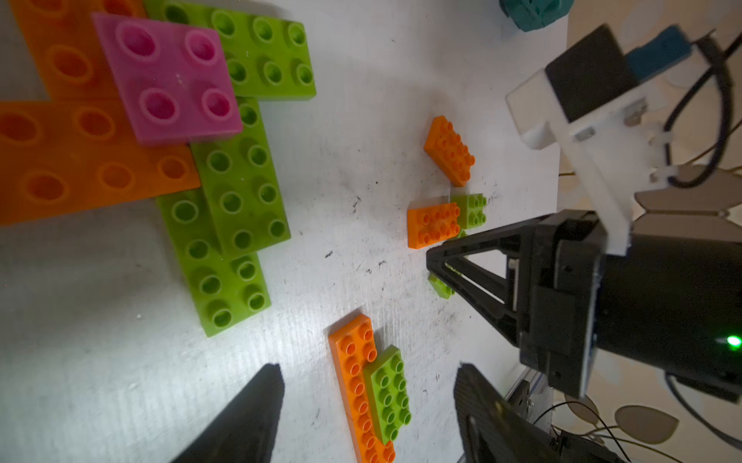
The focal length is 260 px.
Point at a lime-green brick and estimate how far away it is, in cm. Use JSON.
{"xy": [264, 44], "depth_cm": 11.2}
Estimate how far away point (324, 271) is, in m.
0.170
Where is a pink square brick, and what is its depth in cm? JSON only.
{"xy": [166, 58], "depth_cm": 7.8}
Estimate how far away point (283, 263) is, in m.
0.151
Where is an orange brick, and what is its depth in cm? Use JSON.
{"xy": [446, 150], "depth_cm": 22.9}
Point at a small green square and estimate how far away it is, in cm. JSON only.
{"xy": [385, 380], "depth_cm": 18.9}
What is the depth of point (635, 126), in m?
0.127
